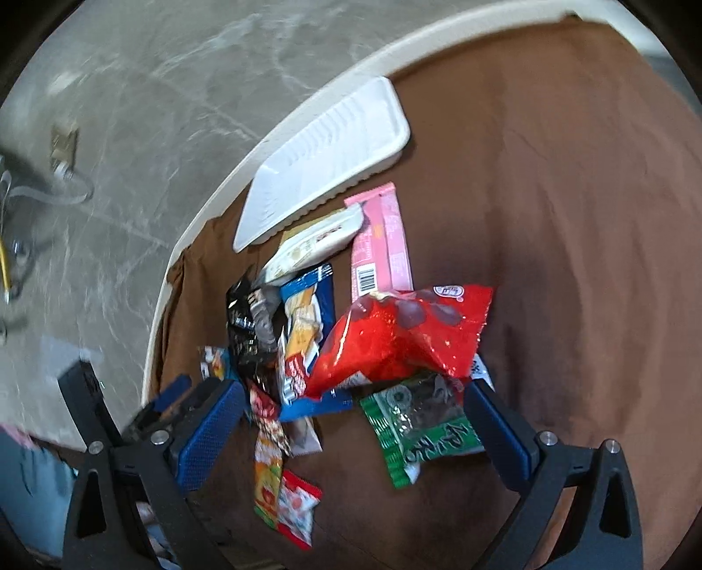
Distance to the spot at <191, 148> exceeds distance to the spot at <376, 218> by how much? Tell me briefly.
Estimated 6 inches.

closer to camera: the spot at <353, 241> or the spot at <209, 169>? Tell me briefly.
The spot at <353, 241>.

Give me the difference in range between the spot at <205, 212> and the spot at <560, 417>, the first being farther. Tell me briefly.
Close to 17 inches.

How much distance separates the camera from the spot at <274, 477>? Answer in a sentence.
The camera is 8 inches from the spot at <274, 477>.

